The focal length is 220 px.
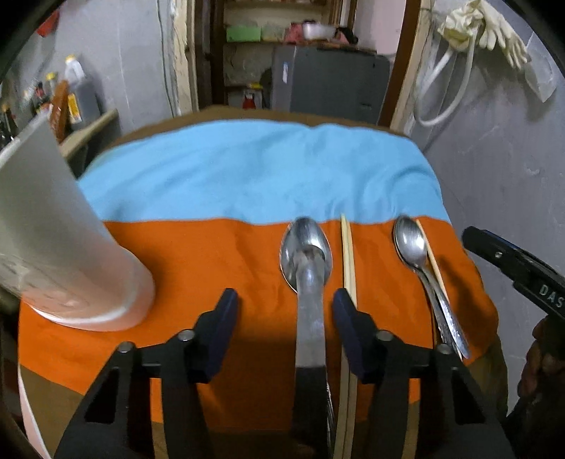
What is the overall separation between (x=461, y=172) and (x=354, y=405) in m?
0.725

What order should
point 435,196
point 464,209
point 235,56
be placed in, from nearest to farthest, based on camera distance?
point 435,196, point 464,209, point 235,56

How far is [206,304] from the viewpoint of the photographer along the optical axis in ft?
0.418

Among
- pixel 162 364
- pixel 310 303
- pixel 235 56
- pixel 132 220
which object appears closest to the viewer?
pixel 162 364

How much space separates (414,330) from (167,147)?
0.962ft

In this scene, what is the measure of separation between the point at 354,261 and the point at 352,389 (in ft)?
0.307

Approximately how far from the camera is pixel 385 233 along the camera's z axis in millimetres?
181

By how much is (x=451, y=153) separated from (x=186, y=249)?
0.783 meters

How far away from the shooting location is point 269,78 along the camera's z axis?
110.9 centimetres

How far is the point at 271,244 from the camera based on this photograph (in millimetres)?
161

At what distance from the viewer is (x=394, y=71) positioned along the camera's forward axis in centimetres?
52.4

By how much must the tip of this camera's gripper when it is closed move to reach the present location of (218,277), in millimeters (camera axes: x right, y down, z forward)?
(-43, -8, 9)

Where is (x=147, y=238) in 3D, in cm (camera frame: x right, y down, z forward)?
(-10.9, 0.0, 14.9)

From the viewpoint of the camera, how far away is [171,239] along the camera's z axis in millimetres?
153

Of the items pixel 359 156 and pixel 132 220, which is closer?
pixel 132 220

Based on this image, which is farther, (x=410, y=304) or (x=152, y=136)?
(x=152, y=136)

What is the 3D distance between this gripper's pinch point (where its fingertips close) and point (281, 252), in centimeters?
3.4

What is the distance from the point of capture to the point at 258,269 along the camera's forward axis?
0.483 ft

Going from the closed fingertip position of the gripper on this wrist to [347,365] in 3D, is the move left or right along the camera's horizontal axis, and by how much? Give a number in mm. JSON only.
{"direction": "right", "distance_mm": 37}

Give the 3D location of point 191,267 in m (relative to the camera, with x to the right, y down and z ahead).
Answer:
(-0.065, 0.021, 0.142)

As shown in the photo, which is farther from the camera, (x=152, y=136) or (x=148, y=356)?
(x=152, y=136)

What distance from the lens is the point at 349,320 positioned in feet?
0.298

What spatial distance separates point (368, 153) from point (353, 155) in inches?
0.90

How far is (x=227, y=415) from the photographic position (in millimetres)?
86

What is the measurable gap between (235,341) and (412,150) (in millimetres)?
309

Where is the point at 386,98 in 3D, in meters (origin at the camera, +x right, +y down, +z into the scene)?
(0.387, -0.527, 0.623)

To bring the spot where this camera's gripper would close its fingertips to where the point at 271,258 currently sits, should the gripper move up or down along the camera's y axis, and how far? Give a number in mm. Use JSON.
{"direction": "up", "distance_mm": 21}
